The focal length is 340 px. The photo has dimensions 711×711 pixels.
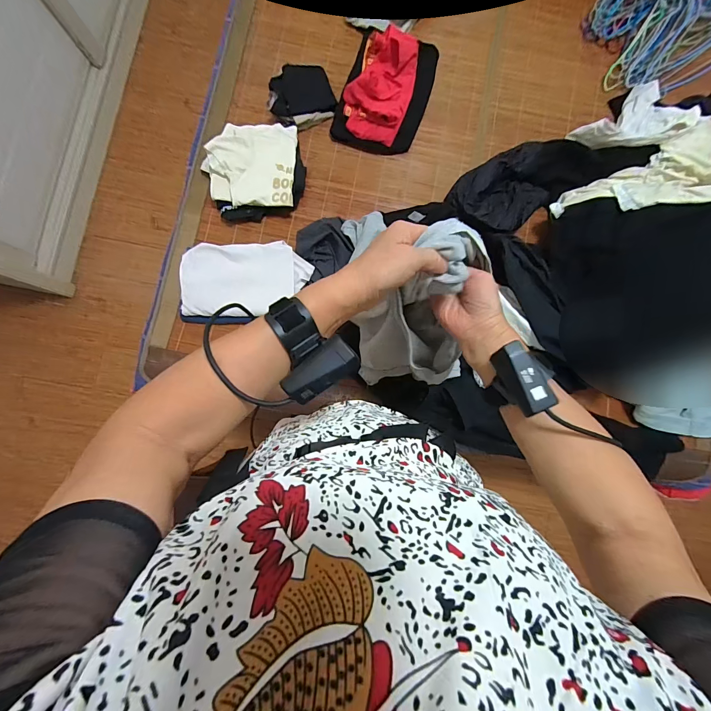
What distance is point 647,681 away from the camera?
6.17 inches

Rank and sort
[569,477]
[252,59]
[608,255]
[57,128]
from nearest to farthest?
[569,477], [608,255], [252,59], [57,128]

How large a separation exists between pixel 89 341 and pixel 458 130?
58.32 inches

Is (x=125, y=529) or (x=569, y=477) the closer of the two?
(x=125, y=529)

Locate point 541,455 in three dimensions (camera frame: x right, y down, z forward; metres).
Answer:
(0.188, 0.101, 0.348)

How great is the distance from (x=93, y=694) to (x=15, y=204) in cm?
164.3

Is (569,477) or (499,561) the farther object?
(569,477)

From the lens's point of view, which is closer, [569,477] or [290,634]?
[290,634]

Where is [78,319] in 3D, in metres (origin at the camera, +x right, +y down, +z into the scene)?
(-1.064, -0.137, 1.323)

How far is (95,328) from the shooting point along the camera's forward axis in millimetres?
1338

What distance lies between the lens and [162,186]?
143.1 centimetres

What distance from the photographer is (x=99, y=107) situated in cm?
137.5

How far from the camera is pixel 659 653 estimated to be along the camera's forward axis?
17.8 centimetres

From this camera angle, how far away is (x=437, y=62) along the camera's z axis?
965 mm

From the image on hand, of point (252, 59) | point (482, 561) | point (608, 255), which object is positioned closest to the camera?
point (482, 561)

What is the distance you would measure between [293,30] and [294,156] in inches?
16.96

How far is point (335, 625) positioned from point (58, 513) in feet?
0.566

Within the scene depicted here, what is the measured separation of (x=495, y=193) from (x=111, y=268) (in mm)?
1417

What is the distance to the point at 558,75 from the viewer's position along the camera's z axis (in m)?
0.974

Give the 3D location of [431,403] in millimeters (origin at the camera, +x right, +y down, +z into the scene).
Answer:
(179, 114, 810)

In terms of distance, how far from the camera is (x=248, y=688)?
12.6 centimetres

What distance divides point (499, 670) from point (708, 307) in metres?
0.957

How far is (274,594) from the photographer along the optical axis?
6.22 inches
